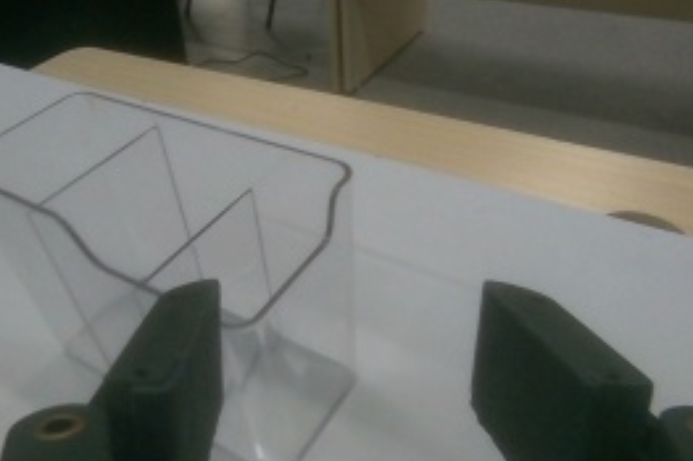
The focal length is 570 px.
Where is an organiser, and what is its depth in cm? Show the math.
Location: (135, 201)
Endpoints: (1, 132), (351, 348)
Size in the image = √((351 - 1)² + (348 - 132)²) = 411 px
Physical size ≈ 15.1 cm
Distance = focal length · physical size / size in the image = 570 · 15.1 / 411 = 20.9 cm
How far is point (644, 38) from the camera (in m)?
1.949
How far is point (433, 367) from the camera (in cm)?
24.0
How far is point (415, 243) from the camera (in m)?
0.296
